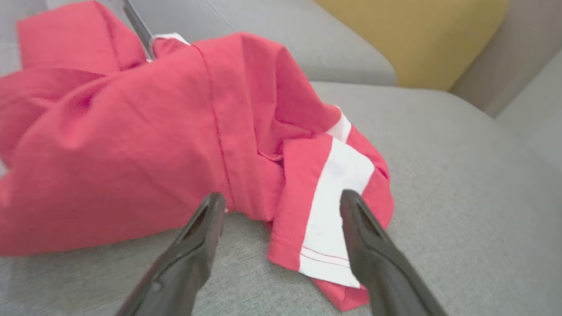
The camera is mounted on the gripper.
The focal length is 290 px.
<question>nearer the camera? the clothing at (x=138, y=142) or the spot at (x=243, y=267)</question>
<answer>the clothing at (x=138, y=142)</answer>
<question>Could you tell me how far apart the clothing at (x=138, y=142) and the spot at (x=528, y=286) really are (cm)?</question>
<answer>38.6 centimetres</answer>
<question>How far off is the spot at (x=249, y=240) from whoever took this picture (cm)?</question>
<answer>21.7 centimetres</answer>
<question>Of the spot at (x=309, y=135) and the spot at (x=182, y=88), which one is farther from the camera?</question>
<answer>the spot at (x=309, y=135)</answer>
<question>how far is the spot at (x=182, y=88) from the spot at (x=309, y=135) in real life
Give it in cm.</question>
<answer>11.7 centimetres</answer>
<question>What distance is there between the spot at (x=72, y=217) and the spot at (x=249, y=240) (cm)?</question>
<answer>11.2 centimetres</answer>
